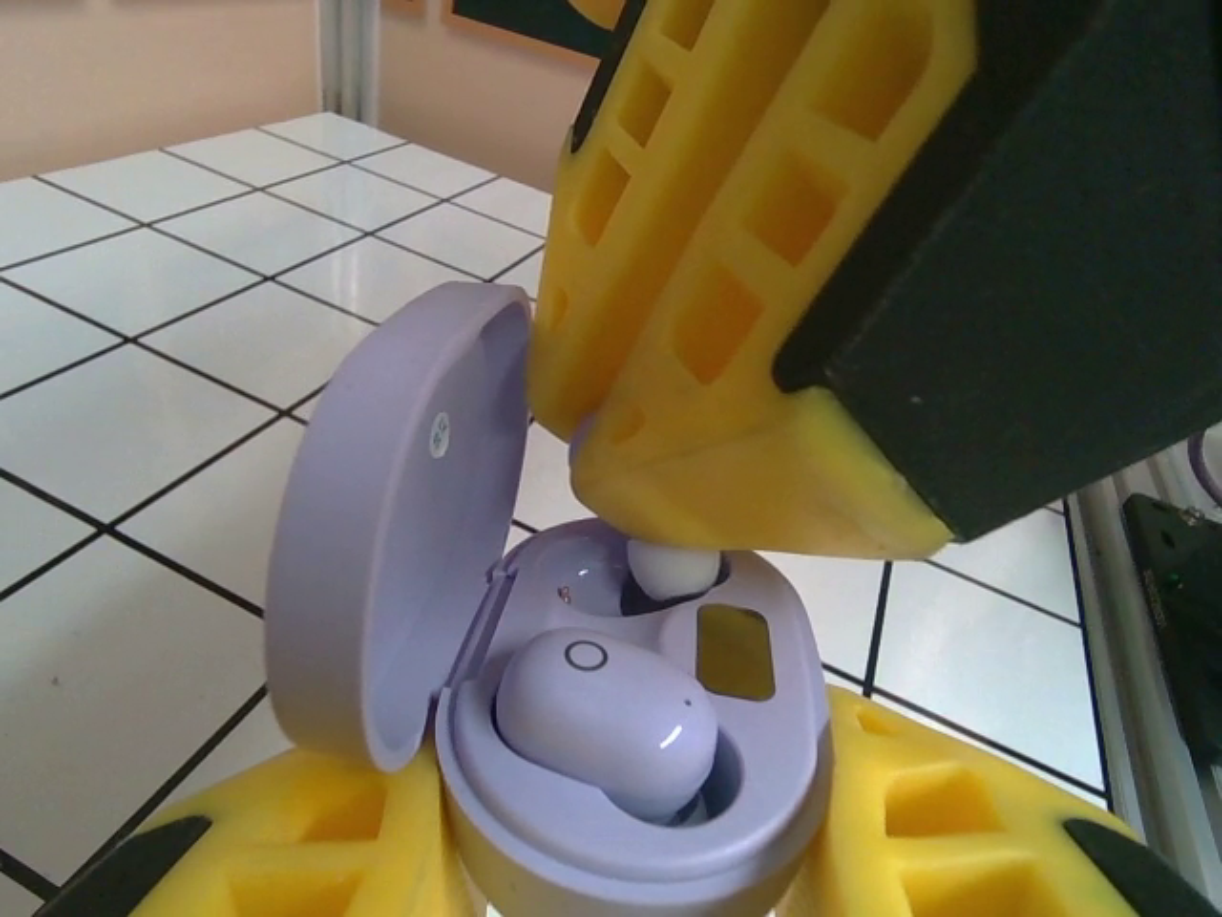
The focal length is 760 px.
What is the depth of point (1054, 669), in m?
0.347
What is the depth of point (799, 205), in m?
0.066
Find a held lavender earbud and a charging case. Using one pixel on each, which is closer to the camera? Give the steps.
Held lavender earbud: pixel (669, 568), depth ≈ 9.1 cm
Charging case: pixel (631, 851), depth ≈ 6.1 cm
Comparison: 6.1 < 9.1
Closer to the camera: charging case
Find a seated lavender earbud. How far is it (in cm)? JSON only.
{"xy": [608, 723], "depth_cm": 6.6}
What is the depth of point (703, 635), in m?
0.086
